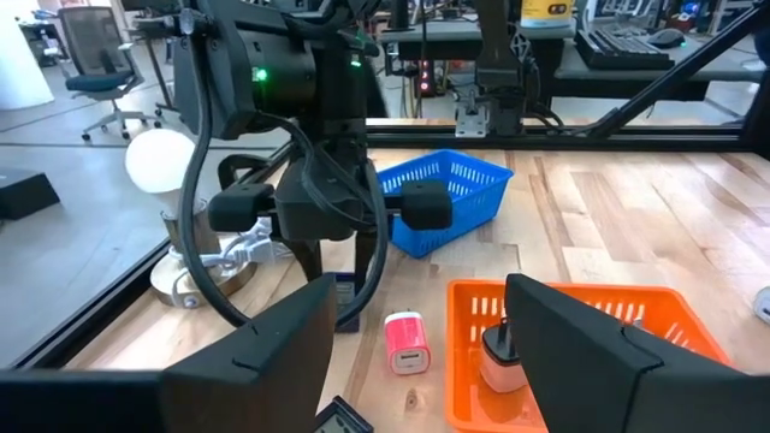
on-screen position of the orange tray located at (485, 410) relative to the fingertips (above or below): Below.
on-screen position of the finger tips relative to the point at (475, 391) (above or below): Above.
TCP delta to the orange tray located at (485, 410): Right by 5.2 cm, down by 14.7 cm, forward by 9.8 cm.
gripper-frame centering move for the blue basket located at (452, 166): Right by 6.8 cm, down by 4.6 cm.
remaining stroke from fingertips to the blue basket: 37.8 cm.
